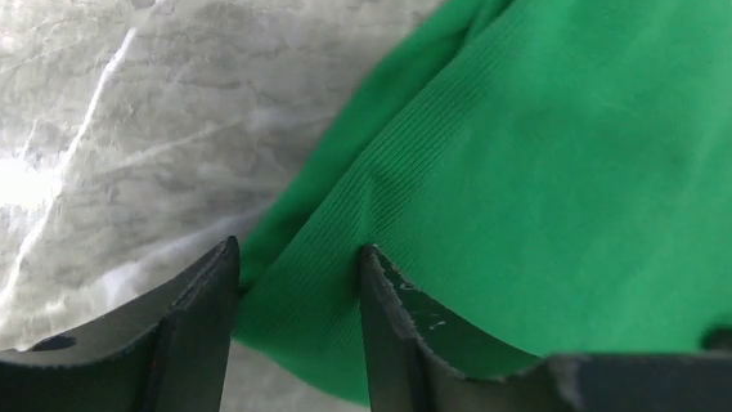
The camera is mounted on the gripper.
* **the ribbed fabric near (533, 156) approach depth from the gripper tips (cm):** 4
* **the ribbed fabric L-R distance from jaws (cm; count left as positive):** -8
